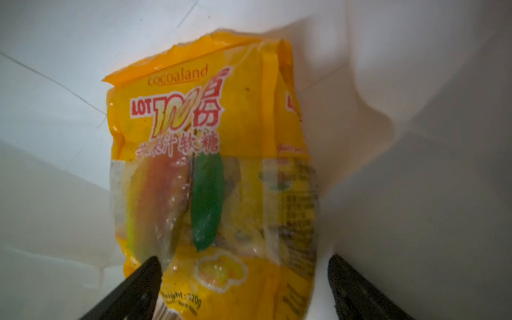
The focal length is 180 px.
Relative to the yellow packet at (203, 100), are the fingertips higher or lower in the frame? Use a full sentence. In the frame, the fingertips appear lower than the yellow packet at (203, 100).
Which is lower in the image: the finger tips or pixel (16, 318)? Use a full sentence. Pixel (16, 318) is lower in the image.
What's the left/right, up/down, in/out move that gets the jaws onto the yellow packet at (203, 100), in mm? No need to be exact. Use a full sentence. Your fingertips get to the yellow packet at (203, 100) if you move the hand 21 mm to the left, 72 mm up and 39 mm forward.
